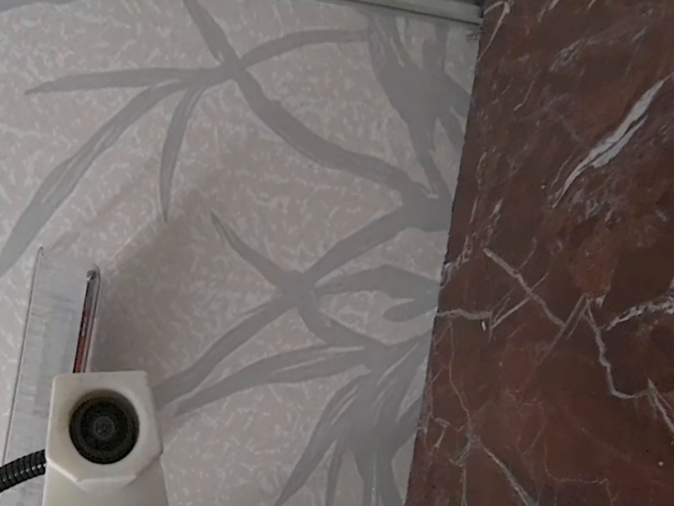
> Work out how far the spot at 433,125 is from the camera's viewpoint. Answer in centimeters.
78.3
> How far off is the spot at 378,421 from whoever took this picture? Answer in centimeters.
73.4
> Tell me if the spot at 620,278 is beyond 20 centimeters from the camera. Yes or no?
yes
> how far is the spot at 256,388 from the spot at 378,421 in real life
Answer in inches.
5.4
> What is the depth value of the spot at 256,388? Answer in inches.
27.8
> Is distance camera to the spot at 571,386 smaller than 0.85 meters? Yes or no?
yes
